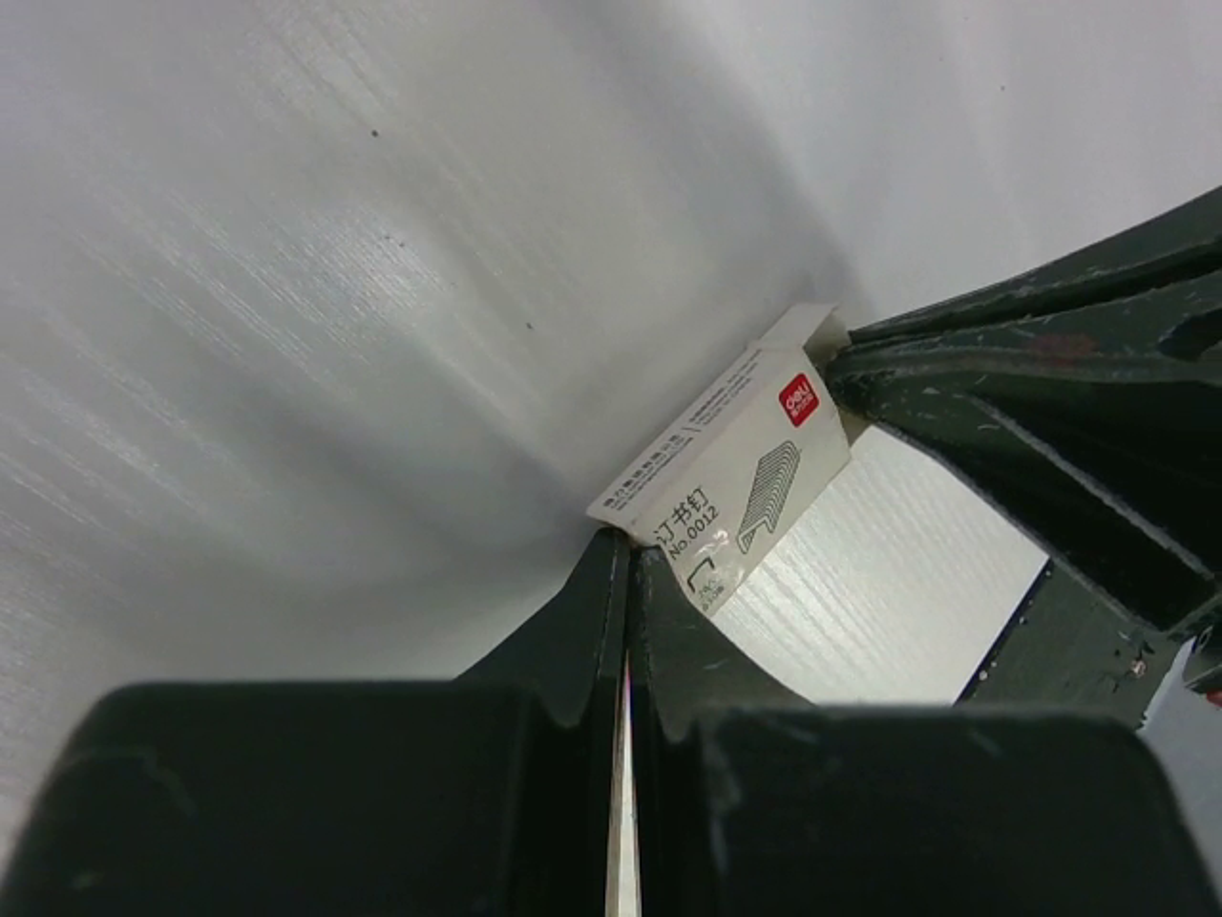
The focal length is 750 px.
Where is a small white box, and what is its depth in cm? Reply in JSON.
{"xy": [736, 469], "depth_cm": 14.4}
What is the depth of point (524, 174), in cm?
12.5
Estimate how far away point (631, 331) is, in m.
0.143
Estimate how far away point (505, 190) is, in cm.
12.4
